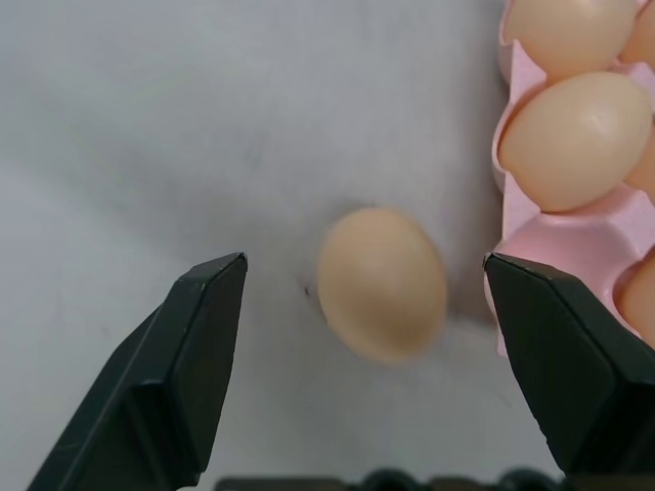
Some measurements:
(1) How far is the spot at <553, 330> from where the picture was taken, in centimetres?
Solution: Around 7.3 centimetres.
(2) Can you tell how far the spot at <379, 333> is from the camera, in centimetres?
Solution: Around 12.3 centimetres.
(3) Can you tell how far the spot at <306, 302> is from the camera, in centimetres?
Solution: Around 13.9 centimetres.
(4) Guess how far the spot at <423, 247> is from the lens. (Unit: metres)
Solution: Around 0.126 metres.
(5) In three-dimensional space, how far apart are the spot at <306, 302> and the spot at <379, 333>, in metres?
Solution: Around 0.029 metres.
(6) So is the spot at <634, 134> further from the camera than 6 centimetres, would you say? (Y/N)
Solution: Y.
